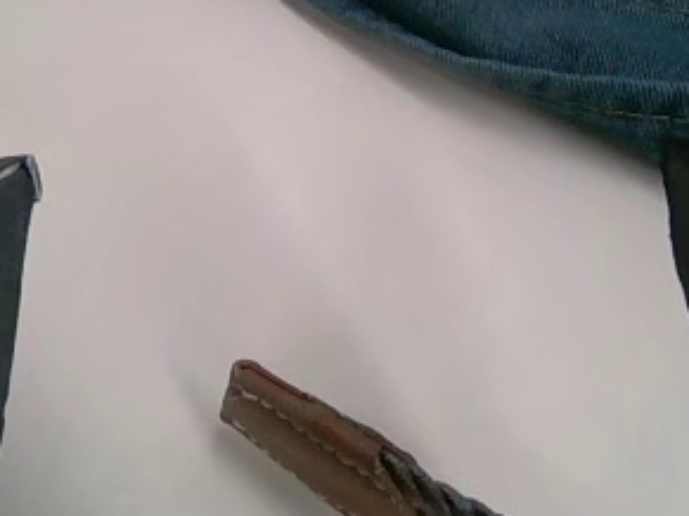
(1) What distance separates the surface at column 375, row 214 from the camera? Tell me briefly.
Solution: In camera coordinates, the surface at column 375, row 214 has a depth of 19.7 cm.
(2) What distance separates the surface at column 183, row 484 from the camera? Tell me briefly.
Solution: In camera coordinates, the surface at column 183, row 484 has a depth of 16.7 cm.
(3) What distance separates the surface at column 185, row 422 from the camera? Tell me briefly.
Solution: In camera coordinates, the surface at column 185, row 422 has a depth of 17.1 cm.
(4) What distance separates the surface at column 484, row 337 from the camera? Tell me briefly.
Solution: In camera coordinates, the surface at column 484, row 337 has a depth of 18.5 cm.
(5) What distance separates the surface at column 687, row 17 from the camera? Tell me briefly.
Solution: In camera coordinates, the surface at column 687, row 17 has a depth of 19.9 cm.
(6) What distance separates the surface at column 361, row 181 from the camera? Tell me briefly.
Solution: In camera coordinates, the surface at column 361, row 181 has a depth of 20.1 cm.
